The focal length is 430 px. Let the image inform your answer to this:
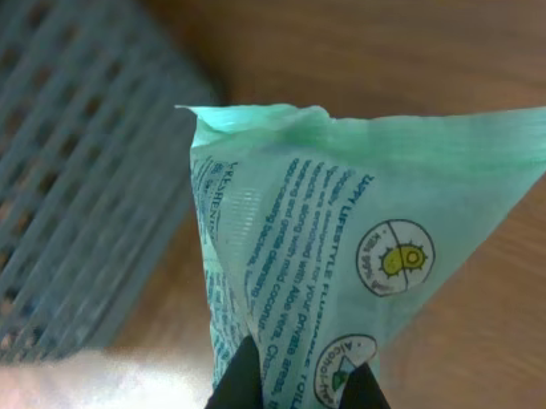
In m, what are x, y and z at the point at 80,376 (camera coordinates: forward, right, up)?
(0.509, -0.223, -0.200)

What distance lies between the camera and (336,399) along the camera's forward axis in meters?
0.065

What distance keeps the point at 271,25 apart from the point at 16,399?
57.1 cm

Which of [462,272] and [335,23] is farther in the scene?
[335,23]

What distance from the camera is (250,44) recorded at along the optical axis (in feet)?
1.764

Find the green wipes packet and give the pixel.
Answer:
(364,217)

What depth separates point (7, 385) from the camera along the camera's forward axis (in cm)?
58.1

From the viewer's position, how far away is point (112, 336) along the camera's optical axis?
19.42 inches

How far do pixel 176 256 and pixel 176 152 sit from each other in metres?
0.117

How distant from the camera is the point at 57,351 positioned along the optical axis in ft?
1.457

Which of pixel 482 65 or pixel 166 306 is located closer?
pixel 482 65

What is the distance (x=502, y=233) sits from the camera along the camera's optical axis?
310 millimetres

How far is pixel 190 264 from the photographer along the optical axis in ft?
1.548

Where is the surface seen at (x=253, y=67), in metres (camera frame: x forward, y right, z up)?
(0.521, -0.024, 0.166)

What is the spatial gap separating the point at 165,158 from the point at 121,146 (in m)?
0.056

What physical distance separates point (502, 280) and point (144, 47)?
0.352m

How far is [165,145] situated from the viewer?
45.3cm

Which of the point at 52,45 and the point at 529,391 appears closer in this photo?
the point at 529,391
